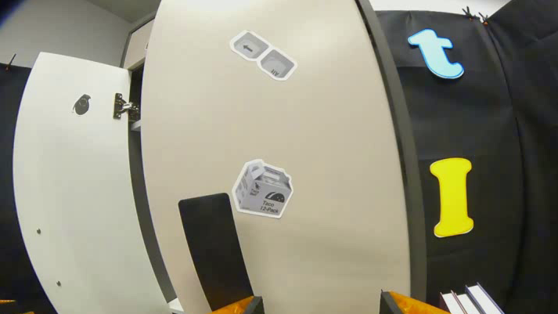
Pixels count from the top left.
<question>Find how much deeper the point at column 144, row 272 is than the point at column 246, row 308 in this image. Use inches.</question>
<answer>Approximately 11.1 inches.</answer>
<question>depth from camera for the point at column 363, row 104
Use inches.</question>
<answer>Approximately 11.2 inches.</answer>
<question>Would the point at column 342, row 271 be more than 7 inches from the camera in this shot? True or false?</question>
<answer>True.</answer>
<question>What's the camera's distance to the point at column 366, row 124? Use inches.</question>
<answer>Approximately 11.1 inches.</answer>
<question>Need depth of the point at column 329, row 61 from the camera. Use inches.</question>
<answer>Approximately 11.6 inches.</answer>
<question>Check whether the distance from the camera to the point at column 405, row 114 is below 7 inches. True or false?</question>
<answer>False.</answer>
<question>Based on this photo, what's the distance between the point at column 342, row 271 and the point at column 366, row 124? Use inches.</question>
<answer>Approximately 8.1 inches.</answer>
